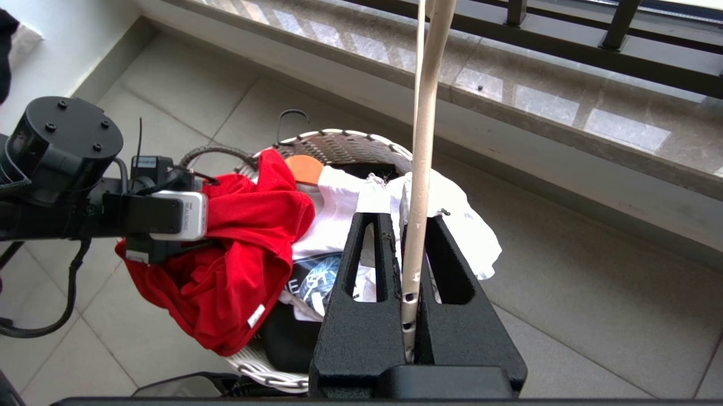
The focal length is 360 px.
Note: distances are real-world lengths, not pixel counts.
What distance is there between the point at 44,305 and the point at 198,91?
764 mm

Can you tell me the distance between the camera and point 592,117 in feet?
1.575

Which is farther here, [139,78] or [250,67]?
[139,78]

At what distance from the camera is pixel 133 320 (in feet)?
3.029

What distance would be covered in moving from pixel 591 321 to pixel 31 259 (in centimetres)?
149.4

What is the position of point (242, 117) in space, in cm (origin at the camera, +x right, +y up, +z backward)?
(-35.3, 25.2, -106.2)

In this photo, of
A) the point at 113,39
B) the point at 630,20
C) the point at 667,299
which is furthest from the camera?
the point at 113,39

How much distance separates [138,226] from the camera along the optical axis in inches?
12.94

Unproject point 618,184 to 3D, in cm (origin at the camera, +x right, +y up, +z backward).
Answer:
(37.9, 2.9, -54.0)

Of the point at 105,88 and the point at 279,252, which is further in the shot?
the point at 105,88

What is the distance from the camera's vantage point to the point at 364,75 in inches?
27.17

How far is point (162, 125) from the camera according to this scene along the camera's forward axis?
3.801 ft

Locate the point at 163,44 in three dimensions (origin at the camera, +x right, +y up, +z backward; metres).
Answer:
(-0.719, 0.571, -1.306)

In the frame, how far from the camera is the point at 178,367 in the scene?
84.0 centimetres

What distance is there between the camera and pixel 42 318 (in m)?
1.019

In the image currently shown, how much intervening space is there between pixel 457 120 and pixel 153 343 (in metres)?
0.865

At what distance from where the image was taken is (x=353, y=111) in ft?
3.003

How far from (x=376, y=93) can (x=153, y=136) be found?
807 millimetres

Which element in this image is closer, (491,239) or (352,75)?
(491,239)

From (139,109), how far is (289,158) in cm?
98.0

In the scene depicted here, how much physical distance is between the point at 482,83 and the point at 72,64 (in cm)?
134.3

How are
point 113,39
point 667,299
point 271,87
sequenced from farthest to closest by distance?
point 113,39 > point 271,87 > point 667,299

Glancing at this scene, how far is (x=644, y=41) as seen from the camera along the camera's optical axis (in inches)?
17.29
